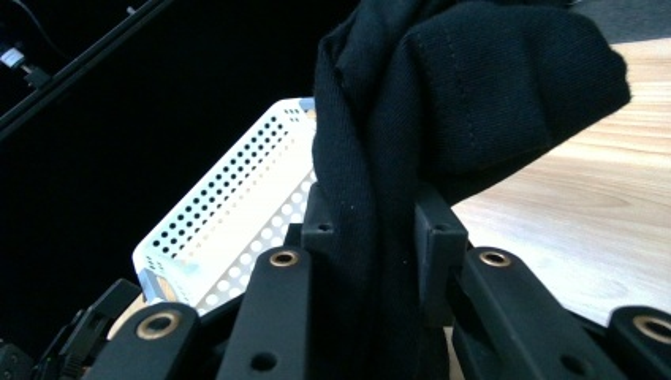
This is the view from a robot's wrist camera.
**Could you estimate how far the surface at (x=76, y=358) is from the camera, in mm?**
311mm.

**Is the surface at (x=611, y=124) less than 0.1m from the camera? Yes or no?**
No.

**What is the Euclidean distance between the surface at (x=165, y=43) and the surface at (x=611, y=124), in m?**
1.109m.

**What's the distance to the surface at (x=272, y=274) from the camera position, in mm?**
67mm.

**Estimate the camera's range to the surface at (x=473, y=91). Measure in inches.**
3.3in.

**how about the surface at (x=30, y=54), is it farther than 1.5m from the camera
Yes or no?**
No.

